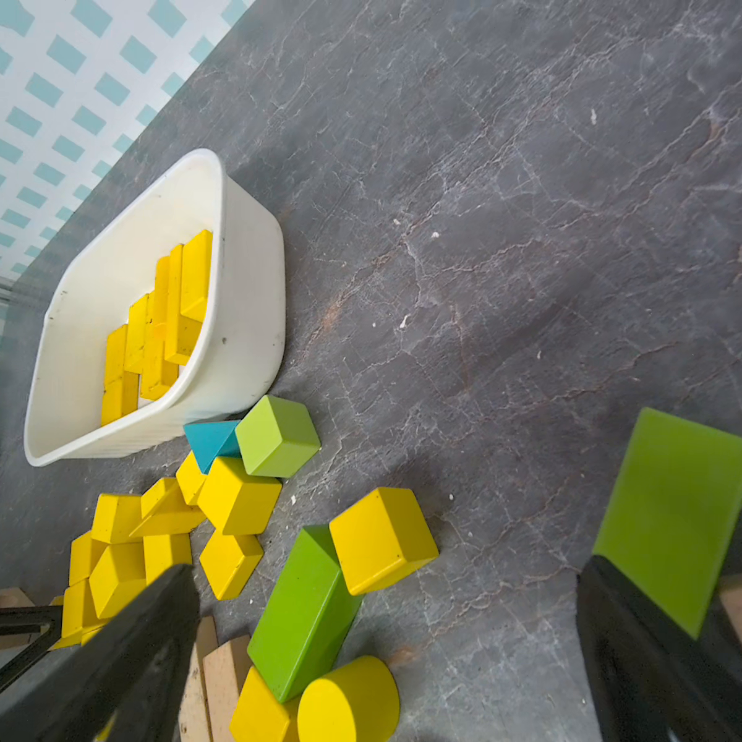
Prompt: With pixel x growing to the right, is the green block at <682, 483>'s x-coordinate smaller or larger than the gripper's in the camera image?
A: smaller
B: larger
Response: B

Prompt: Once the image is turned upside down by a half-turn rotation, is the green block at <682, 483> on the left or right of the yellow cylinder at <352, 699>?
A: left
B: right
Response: A

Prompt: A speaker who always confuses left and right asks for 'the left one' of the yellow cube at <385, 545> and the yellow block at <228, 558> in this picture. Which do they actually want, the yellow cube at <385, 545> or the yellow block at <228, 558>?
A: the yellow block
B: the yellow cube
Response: B

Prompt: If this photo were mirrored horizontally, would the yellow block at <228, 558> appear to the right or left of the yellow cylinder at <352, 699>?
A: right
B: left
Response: A

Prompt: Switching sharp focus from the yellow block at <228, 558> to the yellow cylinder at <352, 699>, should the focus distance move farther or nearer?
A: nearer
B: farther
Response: A

